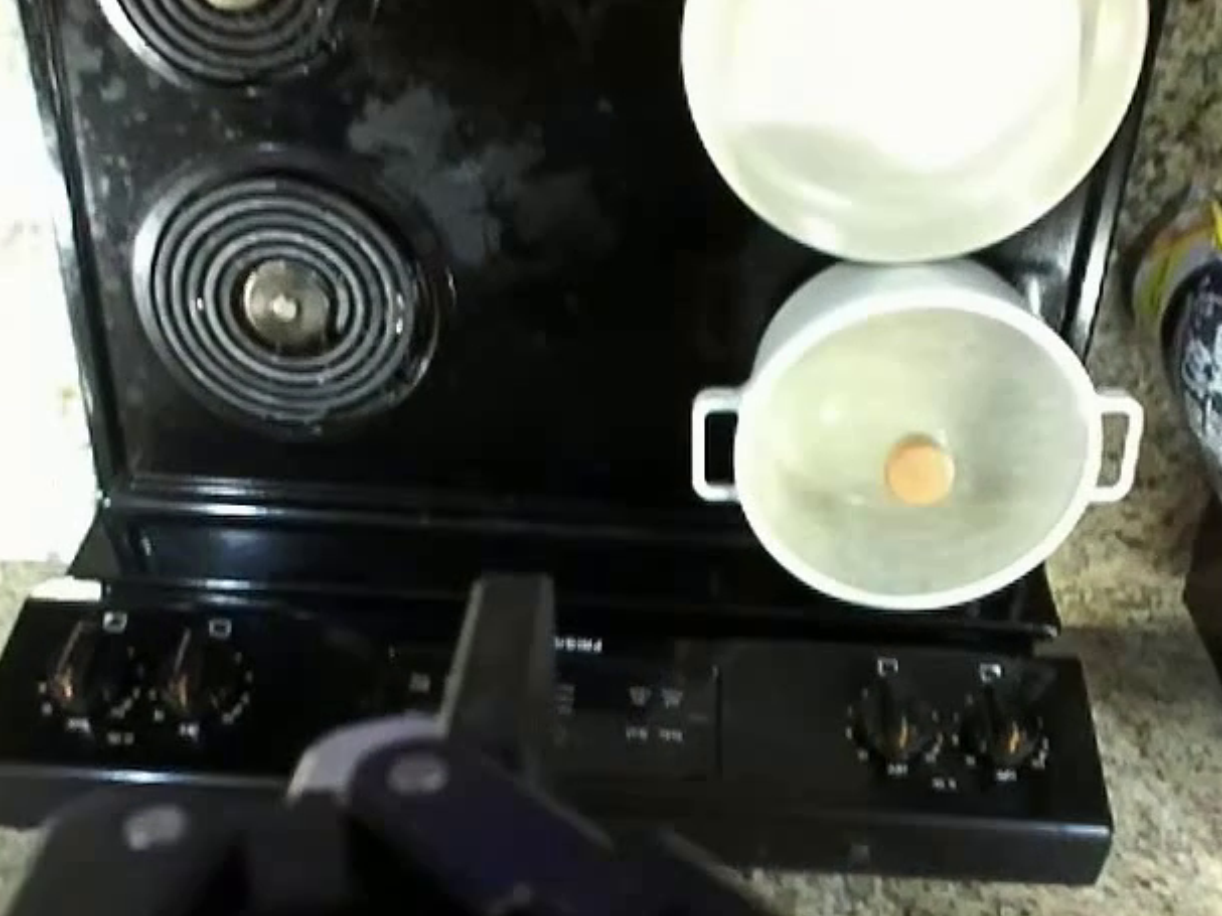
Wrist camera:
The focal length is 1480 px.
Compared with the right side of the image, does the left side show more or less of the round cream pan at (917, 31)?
Less.
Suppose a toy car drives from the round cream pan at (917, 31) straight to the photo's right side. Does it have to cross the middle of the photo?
No.
